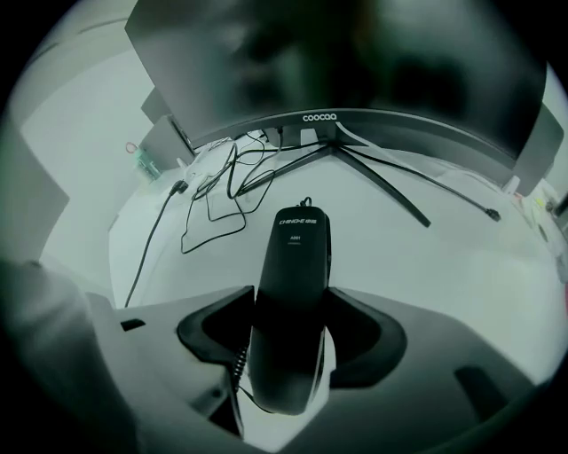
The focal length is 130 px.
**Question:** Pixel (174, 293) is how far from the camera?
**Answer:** Around 6.6 inches.

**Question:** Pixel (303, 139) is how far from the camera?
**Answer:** Around 11.2 inches.

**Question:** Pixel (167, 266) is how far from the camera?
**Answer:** Around 8.1 inches.

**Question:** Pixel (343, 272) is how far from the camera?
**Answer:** Around 5.6 inches.

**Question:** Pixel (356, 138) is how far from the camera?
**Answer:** Around 8.8 inches.

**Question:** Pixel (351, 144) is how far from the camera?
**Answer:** Around 10.6 inches.

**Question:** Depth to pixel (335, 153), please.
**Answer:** Around 9.7 inches.

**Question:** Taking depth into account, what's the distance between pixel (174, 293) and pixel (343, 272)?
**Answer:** Around 10.2 inches.

